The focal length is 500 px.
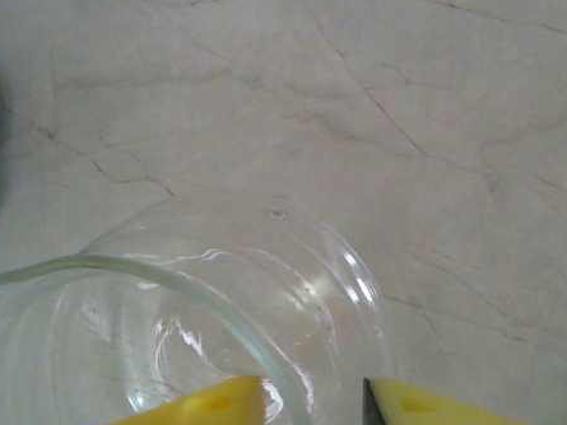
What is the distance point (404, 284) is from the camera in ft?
0.541

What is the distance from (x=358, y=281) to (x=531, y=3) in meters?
0.108

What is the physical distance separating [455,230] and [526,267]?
0.026 metres

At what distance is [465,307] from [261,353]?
0.069 meters

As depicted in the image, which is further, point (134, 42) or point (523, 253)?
point (134, 42)

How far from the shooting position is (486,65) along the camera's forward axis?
0.161 metres

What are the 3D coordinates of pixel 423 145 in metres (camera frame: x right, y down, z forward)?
(0.047, -0.022, 0.164)

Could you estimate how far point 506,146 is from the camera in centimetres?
16.0

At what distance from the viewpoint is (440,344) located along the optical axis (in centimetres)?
16.3

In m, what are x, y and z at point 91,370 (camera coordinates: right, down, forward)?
(-0.068, 0.056, 0.179)

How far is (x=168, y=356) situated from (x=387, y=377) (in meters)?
0.074

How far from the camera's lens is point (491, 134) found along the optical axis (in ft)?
0.527

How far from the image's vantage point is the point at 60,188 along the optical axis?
0.607ft

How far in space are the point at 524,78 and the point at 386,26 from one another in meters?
0.048

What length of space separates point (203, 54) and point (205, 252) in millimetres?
70

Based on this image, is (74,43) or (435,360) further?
(74,43)

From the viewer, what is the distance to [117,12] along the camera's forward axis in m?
0.182

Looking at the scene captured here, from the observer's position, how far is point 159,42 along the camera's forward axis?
0.179 m

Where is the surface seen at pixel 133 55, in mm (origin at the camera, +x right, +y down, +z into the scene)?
(-53, -56, 181)

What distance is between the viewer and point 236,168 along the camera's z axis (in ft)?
0.573
